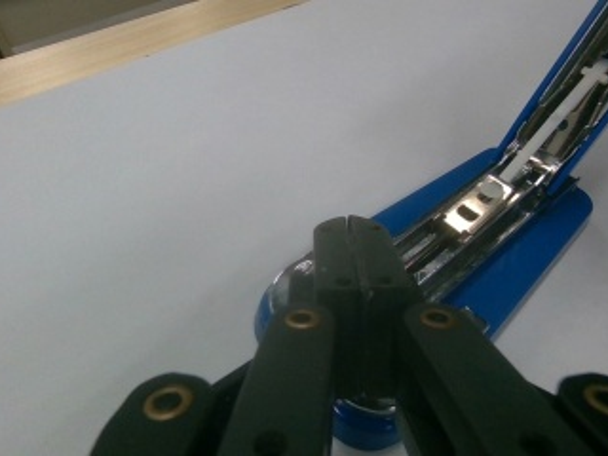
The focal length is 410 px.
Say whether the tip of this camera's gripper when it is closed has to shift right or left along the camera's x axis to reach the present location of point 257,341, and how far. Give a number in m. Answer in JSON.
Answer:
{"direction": "left", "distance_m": 0.025}

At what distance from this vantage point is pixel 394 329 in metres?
0.078

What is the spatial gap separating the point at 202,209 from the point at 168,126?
0.060 meters

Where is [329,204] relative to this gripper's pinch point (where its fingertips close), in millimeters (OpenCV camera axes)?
(0, -17, 55)

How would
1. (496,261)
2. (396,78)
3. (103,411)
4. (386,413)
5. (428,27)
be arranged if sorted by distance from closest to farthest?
(386,413) → (103,411) → (496,261) → (396,78) → (428,27)

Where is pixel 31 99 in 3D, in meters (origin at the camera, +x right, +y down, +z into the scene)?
(-0.140, -0.066, 0.211)

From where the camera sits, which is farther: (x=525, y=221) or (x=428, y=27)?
(x=428, y=27)

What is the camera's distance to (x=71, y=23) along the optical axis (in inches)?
46.97

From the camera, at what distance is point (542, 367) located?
0.125 meters

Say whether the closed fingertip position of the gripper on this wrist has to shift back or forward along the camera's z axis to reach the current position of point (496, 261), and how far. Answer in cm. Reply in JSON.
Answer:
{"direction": "forward", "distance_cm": 2.2}

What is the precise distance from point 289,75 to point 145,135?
0.089 m

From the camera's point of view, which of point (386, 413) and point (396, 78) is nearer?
point (386, 413)

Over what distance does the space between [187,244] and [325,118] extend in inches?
3.83

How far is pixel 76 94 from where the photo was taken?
21.5 centimetres

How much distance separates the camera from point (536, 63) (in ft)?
0.819

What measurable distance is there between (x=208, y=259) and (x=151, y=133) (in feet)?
0.269

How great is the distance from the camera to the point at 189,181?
6.90 inches

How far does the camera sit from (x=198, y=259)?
5.87 inches

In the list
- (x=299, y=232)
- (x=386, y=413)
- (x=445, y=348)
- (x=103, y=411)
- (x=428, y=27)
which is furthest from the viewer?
(x=428, y=27)

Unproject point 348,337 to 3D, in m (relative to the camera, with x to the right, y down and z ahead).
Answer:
(0.009, 0.021, 0.080)

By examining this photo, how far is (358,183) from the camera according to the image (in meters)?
0.177

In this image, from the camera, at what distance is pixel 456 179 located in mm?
160

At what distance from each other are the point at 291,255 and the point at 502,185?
0.076 m

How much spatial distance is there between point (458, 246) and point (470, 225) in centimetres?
2.4

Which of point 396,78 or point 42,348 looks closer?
point 42,348

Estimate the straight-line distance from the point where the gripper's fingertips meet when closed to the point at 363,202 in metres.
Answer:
0.061

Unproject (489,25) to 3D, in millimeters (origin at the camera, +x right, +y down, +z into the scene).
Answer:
(128, -140, 282)
